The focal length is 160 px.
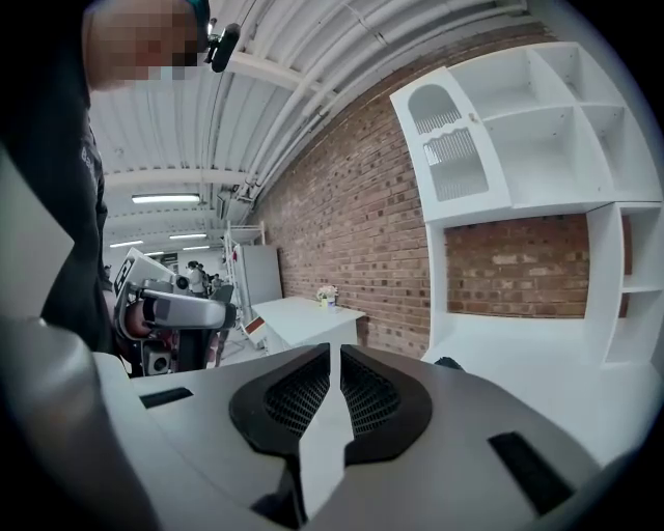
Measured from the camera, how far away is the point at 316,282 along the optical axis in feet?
5.471

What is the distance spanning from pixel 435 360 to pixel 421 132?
866 millimetres

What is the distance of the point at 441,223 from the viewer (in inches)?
21.11

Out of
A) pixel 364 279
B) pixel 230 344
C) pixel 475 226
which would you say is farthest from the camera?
pixel 230 344

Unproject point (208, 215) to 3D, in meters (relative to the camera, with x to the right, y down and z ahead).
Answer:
(-3.535, -1.478, 3.621)

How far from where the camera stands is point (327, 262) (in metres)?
1.503

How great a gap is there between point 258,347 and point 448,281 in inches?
95.41

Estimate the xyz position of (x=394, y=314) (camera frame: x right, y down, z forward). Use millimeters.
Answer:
(417, 322, 1006)

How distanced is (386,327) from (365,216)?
0.820m

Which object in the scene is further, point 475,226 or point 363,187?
point 363,187

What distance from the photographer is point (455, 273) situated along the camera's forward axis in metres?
0.695

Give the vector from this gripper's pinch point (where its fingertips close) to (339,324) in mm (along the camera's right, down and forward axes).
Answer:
(49, 324, 905)

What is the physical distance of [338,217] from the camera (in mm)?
1310

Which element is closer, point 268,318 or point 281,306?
point 268,318

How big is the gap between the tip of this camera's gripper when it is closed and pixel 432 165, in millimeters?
662

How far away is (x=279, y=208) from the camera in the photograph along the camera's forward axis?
7.274 feet

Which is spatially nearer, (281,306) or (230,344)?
(281,306)

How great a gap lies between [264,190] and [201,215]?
2.499 meters

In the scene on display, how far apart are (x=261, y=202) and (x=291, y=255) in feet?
5.415

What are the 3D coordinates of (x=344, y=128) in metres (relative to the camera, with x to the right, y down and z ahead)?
(0.102, -1.241, 1.125)

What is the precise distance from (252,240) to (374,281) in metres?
2.948

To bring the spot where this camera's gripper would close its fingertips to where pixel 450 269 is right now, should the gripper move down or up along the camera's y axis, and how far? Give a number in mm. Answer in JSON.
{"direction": "up", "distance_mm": 45}

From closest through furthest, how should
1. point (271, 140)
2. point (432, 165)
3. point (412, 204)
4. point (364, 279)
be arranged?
1. point (432, 165)
2. point (412, 204)
3. point (364, 279)
4. point (271, 140)

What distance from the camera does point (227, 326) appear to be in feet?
0.403

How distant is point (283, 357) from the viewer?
8.6 centimetres

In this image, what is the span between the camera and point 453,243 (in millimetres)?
686

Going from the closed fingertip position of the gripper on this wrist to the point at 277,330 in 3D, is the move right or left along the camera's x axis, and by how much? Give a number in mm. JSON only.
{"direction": "left", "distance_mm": 365}
